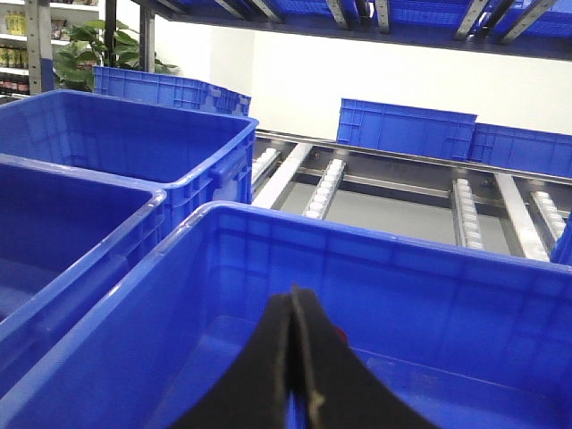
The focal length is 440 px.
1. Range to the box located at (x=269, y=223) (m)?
around 0.485 metres
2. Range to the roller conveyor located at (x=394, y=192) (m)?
around 1.107 metres
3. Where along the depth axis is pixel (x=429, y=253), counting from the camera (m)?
around 0.447 metres
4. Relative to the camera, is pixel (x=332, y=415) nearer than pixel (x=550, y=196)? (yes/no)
yes
